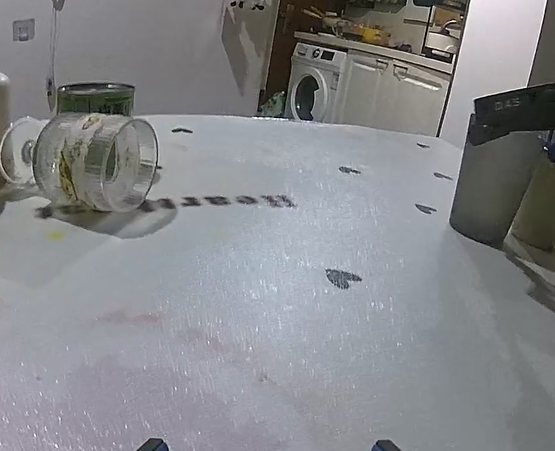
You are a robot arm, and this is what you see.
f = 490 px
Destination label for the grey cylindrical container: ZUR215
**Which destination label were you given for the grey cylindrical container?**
The destination label for the grey cylindrical container is ZUR215.

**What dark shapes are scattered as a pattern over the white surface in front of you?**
Small hearts

**depth check: pixel (409, 123) vs pixel (552, 375), which is farther**
pixel (409, 123)

**What's the distance to the table at (239, 330) from the camera position (millimeters)?**
243 millimeters

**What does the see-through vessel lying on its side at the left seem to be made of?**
Clear glass or plastic

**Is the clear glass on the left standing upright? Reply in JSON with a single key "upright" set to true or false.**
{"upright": false}

